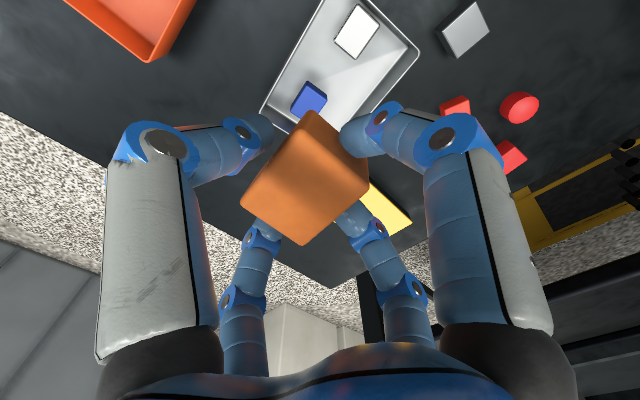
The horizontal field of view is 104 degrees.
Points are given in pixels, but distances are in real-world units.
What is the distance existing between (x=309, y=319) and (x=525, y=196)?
211.6 cm

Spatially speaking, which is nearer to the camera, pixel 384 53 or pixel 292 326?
pixel 384 53

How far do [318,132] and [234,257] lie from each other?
2.092 metres

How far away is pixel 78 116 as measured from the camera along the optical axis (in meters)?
0.427

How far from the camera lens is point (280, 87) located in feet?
1.308

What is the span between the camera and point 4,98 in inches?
16.01

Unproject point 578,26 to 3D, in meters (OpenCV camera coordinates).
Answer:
(0.363, -0.244, 0.355)

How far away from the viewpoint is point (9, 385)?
1489 mm

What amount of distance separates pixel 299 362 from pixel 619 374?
1.966 metres

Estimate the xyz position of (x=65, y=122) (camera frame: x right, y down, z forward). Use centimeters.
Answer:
(-43.7, -13.3, 43.4)

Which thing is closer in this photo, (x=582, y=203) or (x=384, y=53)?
(x=384, y=53)

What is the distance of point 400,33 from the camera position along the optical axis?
31.5 cm

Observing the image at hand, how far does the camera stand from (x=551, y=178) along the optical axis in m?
1.522

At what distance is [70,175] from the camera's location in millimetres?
1493

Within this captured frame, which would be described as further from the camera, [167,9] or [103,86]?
[103,86]

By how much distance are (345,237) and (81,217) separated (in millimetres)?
2000

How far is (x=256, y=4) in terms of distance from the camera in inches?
13.14

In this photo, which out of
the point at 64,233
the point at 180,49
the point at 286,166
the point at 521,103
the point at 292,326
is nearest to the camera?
the point at 286,166

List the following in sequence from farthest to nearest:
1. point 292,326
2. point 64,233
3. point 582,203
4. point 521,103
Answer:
point 292,326 → point 64,233 → point 582,203 → point 521,103

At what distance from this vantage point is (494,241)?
1.85 inches

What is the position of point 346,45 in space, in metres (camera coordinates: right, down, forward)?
(0.036, -0.210, 0.343)

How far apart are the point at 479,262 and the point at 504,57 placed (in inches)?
18.55
